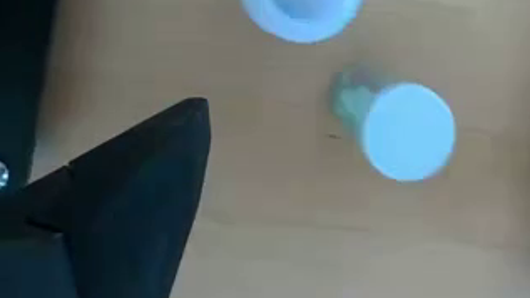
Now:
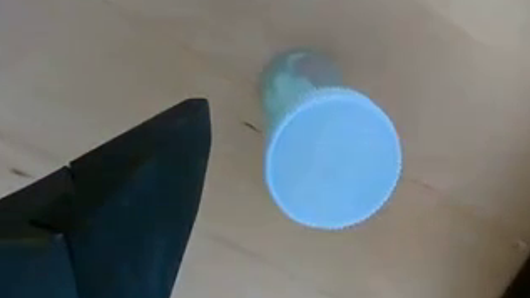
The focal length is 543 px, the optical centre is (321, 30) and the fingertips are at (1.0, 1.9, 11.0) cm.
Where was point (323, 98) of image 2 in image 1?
[389, 96]
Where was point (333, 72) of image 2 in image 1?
[383, 73]
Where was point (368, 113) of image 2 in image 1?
[420, 94]
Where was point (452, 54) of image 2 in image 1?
[460, 28]
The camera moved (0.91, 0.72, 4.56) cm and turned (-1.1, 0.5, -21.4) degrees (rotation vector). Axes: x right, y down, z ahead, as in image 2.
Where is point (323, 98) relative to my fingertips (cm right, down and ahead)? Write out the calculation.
Match in image 1: (389, 96)
Lens distortion: small
Without the rotation = (389, 96) rotated by (1.1, -0.5, 21.4) degrees = (357, 105)
Disparity in x = 357 − 323 = 34 px
Pixels from centre = 357 − 321 = 36 px
Depth = (focal length × move right − pixels from centre × move ahead) ÷ disparity = (543 × 0.91 − 36 × 4.56) ÷ 34 = (494.13 − 164.16) ÷ 34 = 329.97 ÷ 34 = 9.7 cm
Right of the camera = (x − centre x) × depth ÷ focal length = (323 − 321) × 9.7 ÷ 543 = 0.0 cm
Down from the camera = (y − centre y) × depth ÷ focal length = (98 − 30) × 9.7 ÷ 543 = 1.2 cm
From the fingertips = (right, down, depth) − fingertips = (0.0, 1.2, 9.7) − (1.0, 1.9, 11.0) = (-1.0, -0.7, -1.3) cm
If I closed now, would that point be between the fingertips? maybe
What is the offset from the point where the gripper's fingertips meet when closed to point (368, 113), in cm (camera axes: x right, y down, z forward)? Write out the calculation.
Match in image 1: (420, 94)
Lens distortion: small
Without the rotation = (420, 94) rotated by (1.1, -0.5, 21.4) degrees = (387, 114)
Disparity in x = 387 − 368 = 19 px
Pixels from centre = 387 − 321 = 66 px
Depth = (focal length × move right − pixels from centre × move ahead) ÷ disparity = (543 × 0.91 − 66 × 4.56) ÷ 19 = (494.13 − 300.96) ÷ 19 = 193.17 ÷ 19 = 10.2 cm
Right of the camera = (x − centre x) × depth ÷ focal length = (368 − 321) × 10.2 ÷ 543 = 0.9 cm
Down from the camera = (y − centre y) × depth ÷ focal length = (113 − 30) × 10.2 ÷ 543 = 1.6 cm
From the fingertips = (right, down, depth) − fingertips = (0.9, 1.6, 10.2) − (1.0, 1.9, 11.0) = (-0.1, -0.3, -0.8) cm
If I closed now, would that point be between the fingertips? yes
